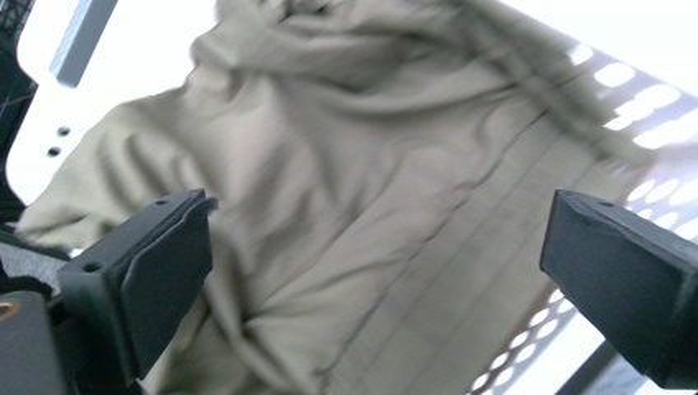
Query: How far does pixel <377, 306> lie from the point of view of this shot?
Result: ~21.8 cm.
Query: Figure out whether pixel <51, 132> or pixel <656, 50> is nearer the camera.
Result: Pixel <656, 50>.
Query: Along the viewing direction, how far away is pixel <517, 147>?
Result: ~21.1 cm.
